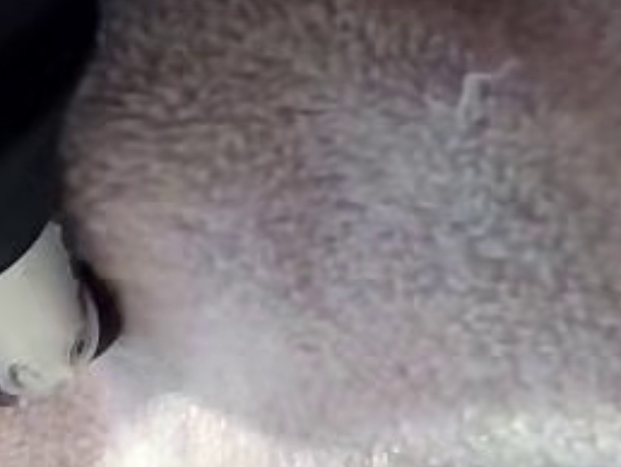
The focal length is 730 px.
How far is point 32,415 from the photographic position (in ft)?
0.38

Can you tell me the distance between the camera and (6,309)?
0.237 ft

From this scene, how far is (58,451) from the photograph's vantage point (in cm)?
11.6

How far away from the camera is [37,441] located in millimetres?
115
